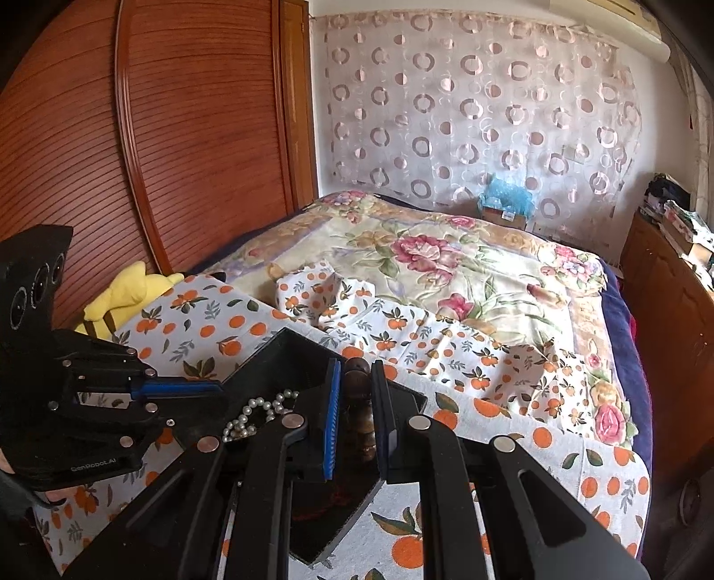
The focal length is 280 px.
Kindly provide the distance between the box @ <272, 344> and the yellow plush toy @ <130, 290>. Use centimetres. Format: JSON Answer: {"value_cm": 54.9}
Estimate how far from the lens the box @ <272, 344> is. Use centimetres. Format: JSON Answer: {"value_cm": 20.9}
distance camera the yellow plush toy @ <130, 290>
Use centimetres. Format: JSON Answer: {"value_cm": 49.0}
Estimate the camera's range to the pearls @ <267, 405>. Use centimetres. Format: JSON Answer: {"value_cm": 21.1}
